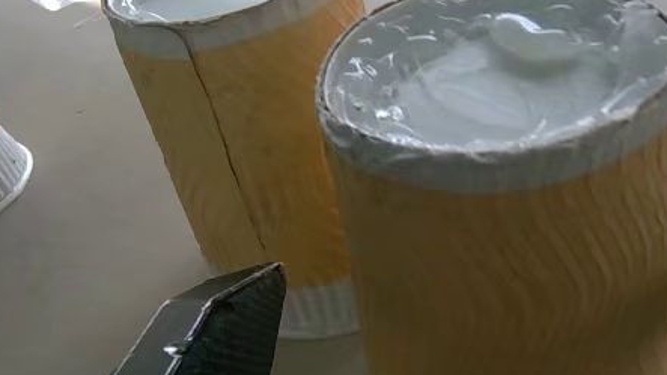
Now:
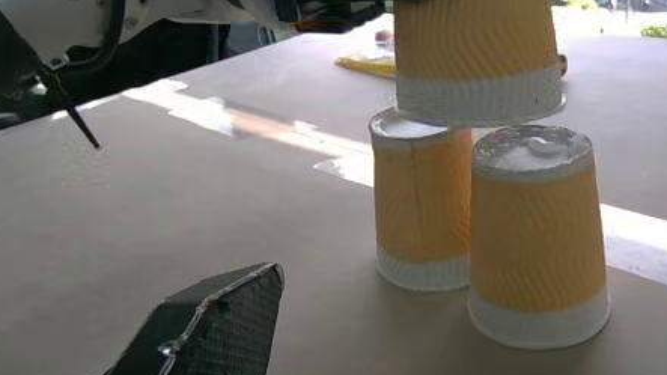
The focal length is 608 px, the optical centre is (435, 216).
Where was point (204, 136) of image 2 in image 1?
[0, 6]
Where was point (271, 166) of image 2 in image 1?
[84, 58]
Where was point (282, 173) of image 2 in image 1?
[96, 71]
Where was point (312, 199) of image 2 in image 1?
[130, 121]
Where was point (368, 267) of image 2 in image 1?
[190, 276]
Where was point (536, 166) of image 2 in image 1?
[512, 127]
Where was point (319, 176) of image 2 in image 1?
hidden
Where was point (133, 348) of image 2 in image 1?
on the gripper
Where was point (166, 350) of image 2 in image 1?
on the gripper
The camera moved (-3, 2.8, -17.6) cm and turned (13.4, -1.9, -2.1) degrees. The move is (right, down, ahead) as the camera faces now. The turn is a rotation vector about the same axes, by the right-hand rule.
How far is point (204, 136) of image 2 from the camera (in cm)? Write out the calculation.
Same point in image 1: (0, 6)
Lens distortion: small
Without the rotation = (0, 6) rotated by (-13.4, 1.9, 2.1) degrees = (56, 145)
Parallax in x = 56 - 204 = -148 px
Pixels from centre = 56 - 435 = -379 px
Depth = (focal length × move right - pixels from centre × move ahead) / parallax = (608 × (-3) - (-379) × (-17.6)) / (-148) = (-1824 - 6670.4) / (-148) = -8494.4 / (-148) = 57.4 cm
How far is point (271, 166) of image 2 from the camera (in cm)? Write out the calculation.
Same point in image 1: (84, 58)
Lens distortion: small
Without the rotation = (84, 58) rotated by (-13.4, 1.9, 2.1) degrees = (125, 193)
Parallax in x = 125 - 271 = -146 px
Pixels from centre = 125 - 435 = -310 px
Depth = (focal length × move right - pixels from centre × move ahead) / parallax = (608 × (-3) - (-310) × (-17.6)) / (-146) = (-1824 - 5456) / (-146) = -7280 / (-146) = 49.9 cm
